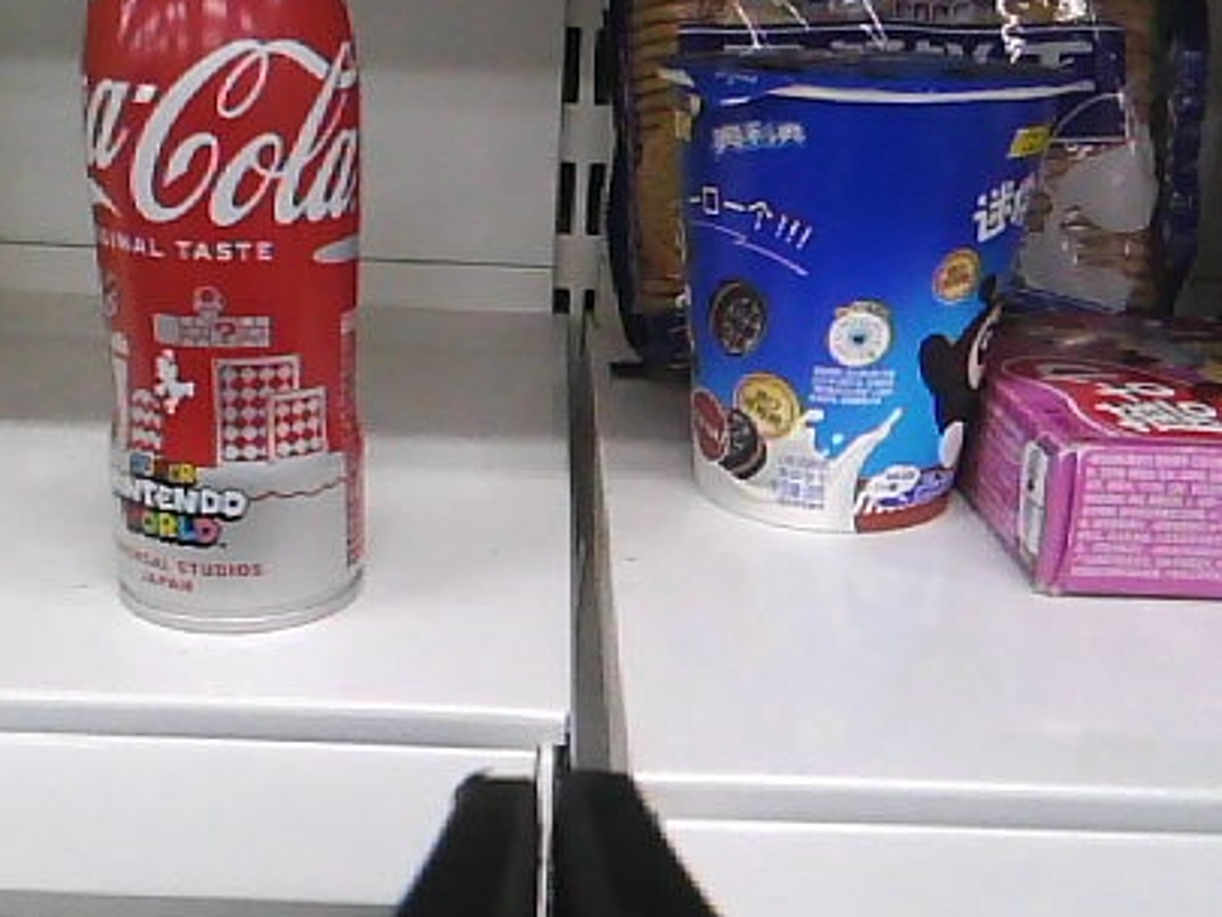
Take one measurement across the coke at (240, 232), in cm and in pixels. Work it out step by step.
Physical size ≈ 4.8 cm
Endpoints: (99, 234), (358, 232)
Size in the image = √((358 - 99)² + (234 - 232)²) = 259 px
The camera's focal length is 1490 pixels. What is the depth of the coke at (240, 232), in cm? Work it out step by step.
Depth = focal length × physical size / size in the image = 1490 × 4.8 / 259 = 27.6 cm
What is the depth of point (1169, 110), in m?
0.493
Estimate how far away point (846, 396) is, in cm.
34.9
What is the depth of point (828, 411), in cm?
35.2
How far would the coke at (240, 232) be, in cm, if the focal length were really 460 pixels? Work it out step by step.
Depth = focal length × physical size / size in the image = 460 × 4.8 / 259 = 8.5 cm
